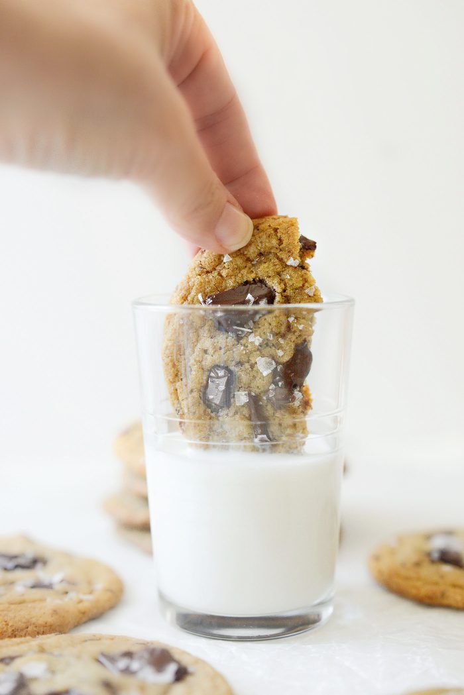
### I'm about to grab the cookie located at (244, 343). How wide is it?
4.5 centimeters

### Tell me if the clear glass tumbler is wider than 4 centimeters. True or false?
true

### The chocolate chunk located at (146, 665) is how far from the camera?
33.7 centimeters

### Looking at this picture, how long is the cookie located at (244, 343)?
6.9 centimeters

### The length of the chocolate chunk located at (146, 665) is what?
2.6 centimeters

### real length of the clear glass tumbler?
10.3 centimeters

### Find the real distance, not the image one, between the clear glass tumbler located at (244, 460) and the chocolate chunk located at (146, 665).
6.7 centimeters

